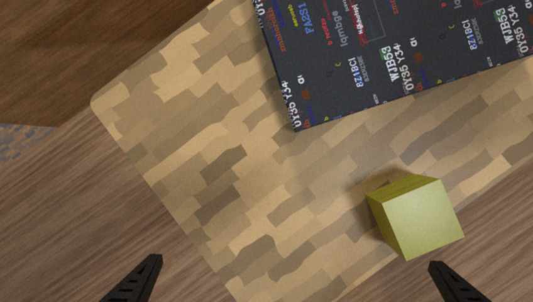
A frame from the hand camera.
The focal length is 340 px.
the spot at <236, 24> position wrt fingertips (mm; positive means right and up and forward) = [-38, 67, 186]
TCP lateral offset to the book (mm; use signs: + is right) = 69
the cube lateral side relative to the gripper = right
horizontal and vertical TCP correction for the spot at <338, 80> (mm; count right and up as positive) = [37, 34]
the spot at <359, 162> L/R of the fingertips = right
